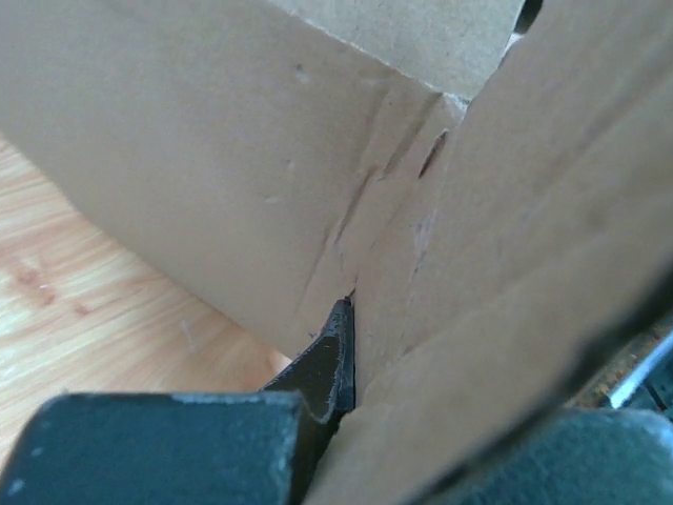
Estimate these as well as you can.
What is the distance between the camera and the spot at 58,307 in cm? Leave out the unit.
28.8

The spot at 115,355 is how far from the camera in cm? Leave out the unit.
28.9

Which one is more distant from the lens: the spot at 89,324 or the spot at 658,469?
spot at 89,324

Work out how far the spot at 96,239 is from the camera's viewpoint. (Unit: cm) Leave out the unit.
30.9

